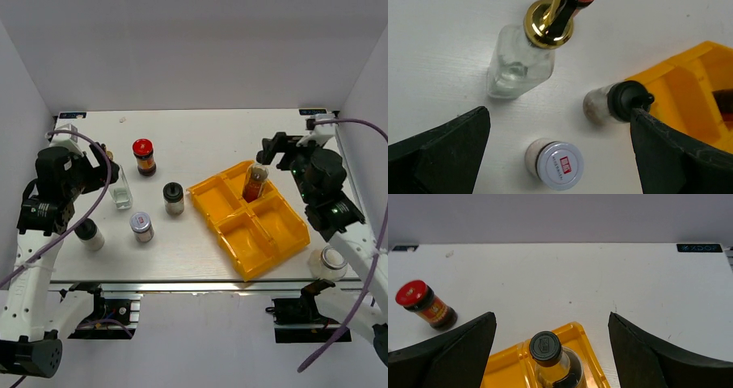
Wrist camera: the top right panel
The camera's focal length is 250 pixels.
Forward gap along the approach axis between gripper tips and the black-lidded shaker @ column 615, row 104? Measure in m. 0.126 m from the fingertips.
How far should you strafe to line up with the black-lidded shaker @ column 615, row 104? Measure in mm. Should be 72 mm right.
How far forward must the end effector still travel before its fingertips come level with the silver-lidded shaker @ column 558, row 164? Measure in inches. The silver-lidded shaker @ column 558, row 164: 1.8 in.
